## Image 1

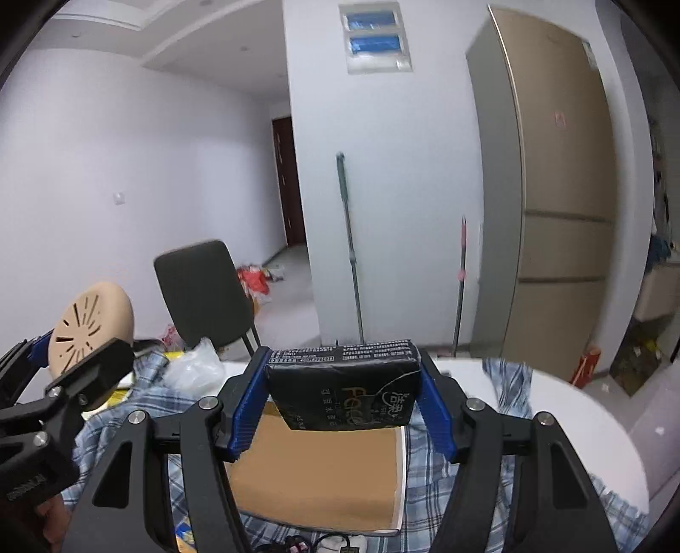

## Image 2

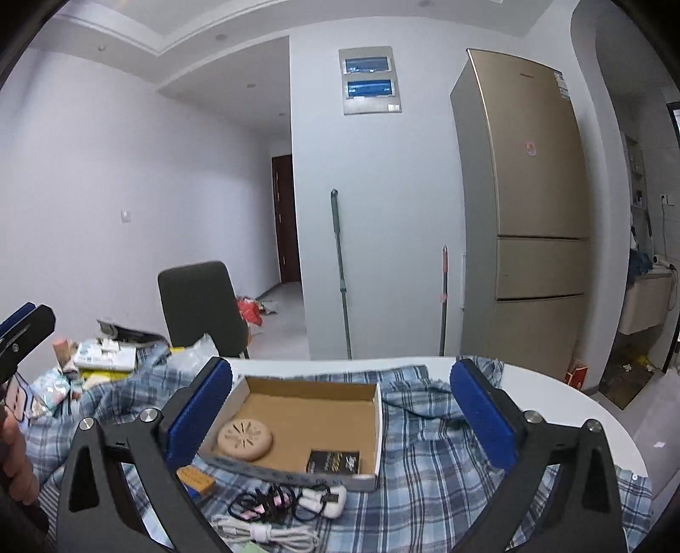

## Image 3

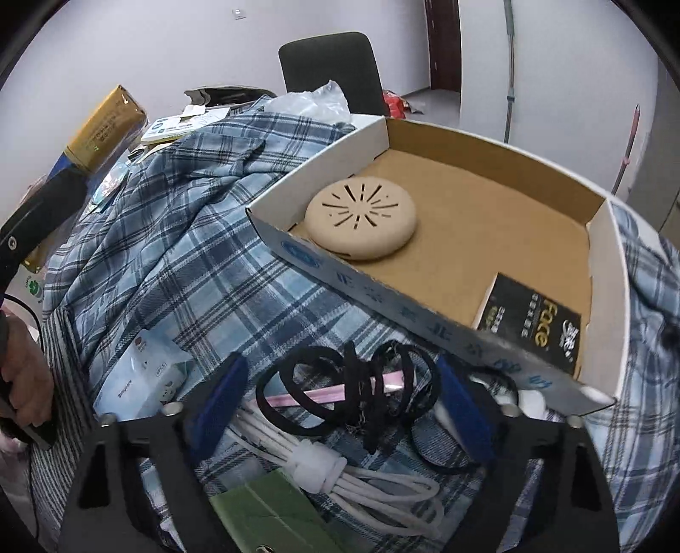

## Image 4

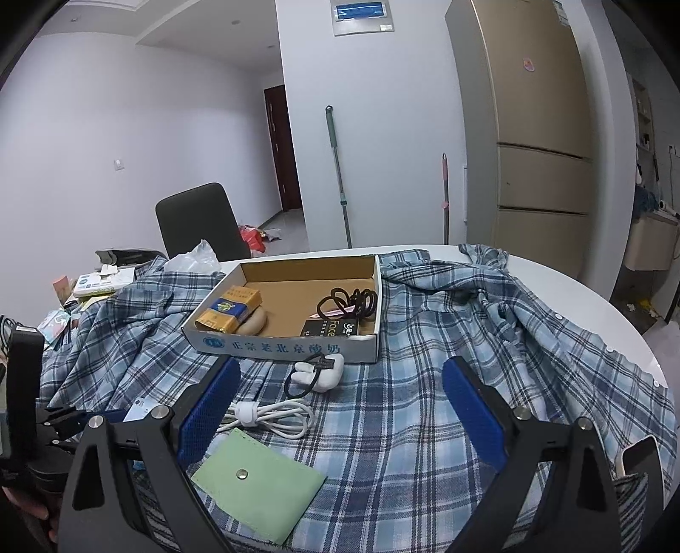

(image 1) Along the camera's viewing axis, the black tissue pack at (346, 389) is 102 mm out.
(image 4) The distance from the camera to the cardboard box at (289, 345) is 264 mm.
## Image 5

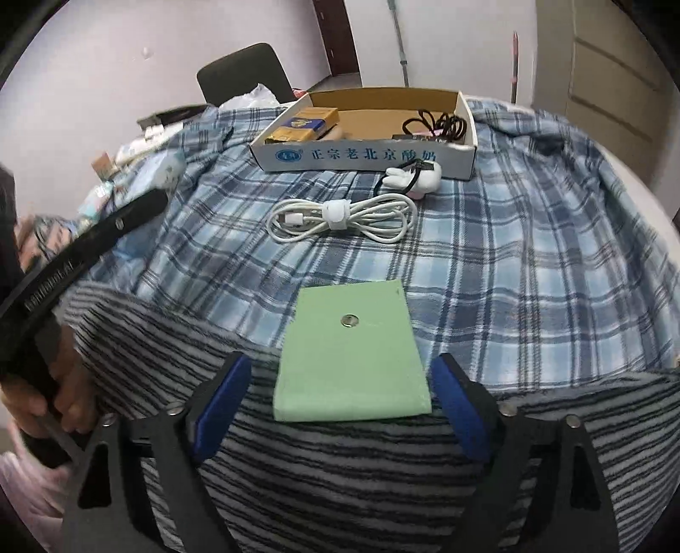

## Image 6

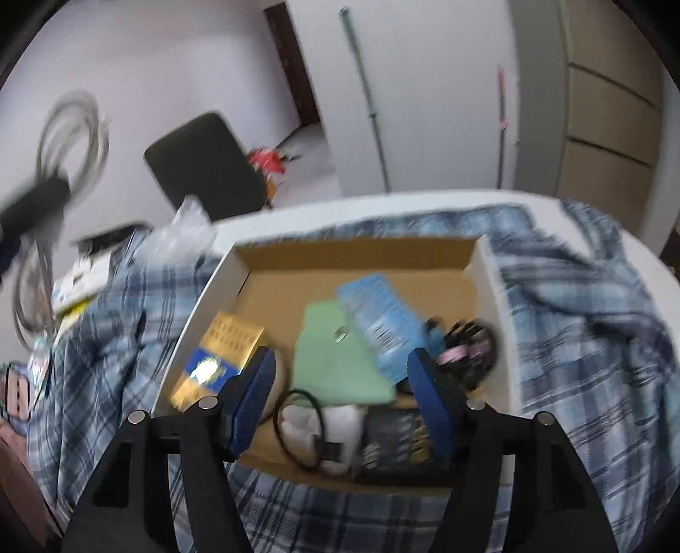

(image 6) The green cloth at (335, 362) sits 181 mm from the camera.
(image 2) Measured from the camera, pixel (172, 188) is 1894 mm away.
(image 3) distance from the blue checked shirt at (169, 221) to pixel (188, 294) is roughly 98 mm
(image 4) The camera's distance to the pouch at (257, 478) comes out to 154 mm.
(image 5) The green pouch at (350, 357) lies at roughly 122 mm from the camera.
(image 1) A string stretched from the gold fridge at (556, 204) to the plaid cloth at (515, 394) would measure 737 mm.
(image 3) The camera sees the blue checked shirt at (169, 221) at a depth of 223 mm.
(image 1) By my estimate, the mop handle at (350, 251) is 1374 mm from the camera.
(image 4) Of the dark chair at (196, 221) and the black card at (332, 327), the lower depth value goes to the black card.
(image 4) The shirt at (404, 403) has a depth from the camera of 214 mm.
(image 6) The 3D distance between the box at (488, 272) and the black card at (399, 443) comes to 132 mm.
